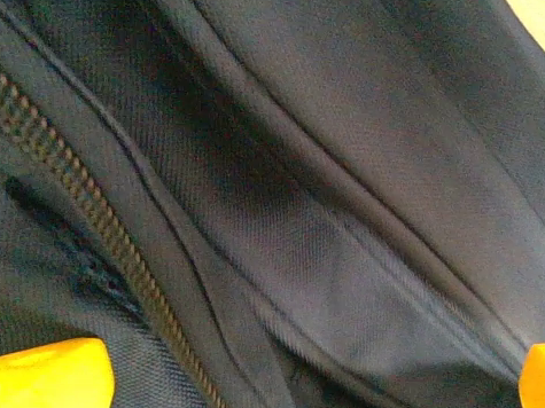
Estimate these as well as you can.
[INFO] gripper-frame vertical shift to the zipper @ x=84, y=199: 3.8 cm up
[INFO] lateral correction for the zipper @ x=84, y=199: Left
